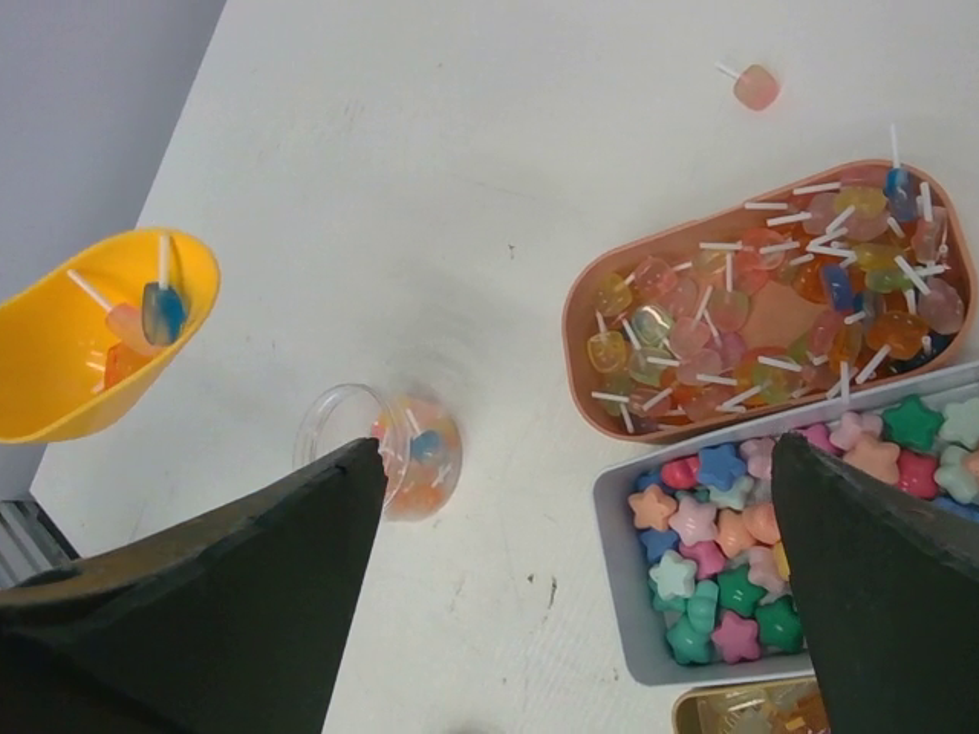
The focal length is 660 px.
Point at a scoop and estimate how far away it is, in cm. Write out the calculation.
Pixel: (19, 393)
Opposite edges: (29, 289), (115, 421)
Apparent size = sqrt((115 - 29)**2 + (421 - 289)**2) = 158 px
True size ~ 6.1 cm
Distance from the camera = focal length * true size / apparent size = 660 * 6.1 / 158 = 25.5 cm
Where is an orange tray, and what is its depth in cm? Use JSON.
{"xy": [672, 245], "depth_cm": 33.9}
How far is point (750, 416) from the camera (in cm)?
29.8
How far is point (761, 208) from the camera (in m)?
0.31
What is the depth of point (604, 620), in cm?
35.6
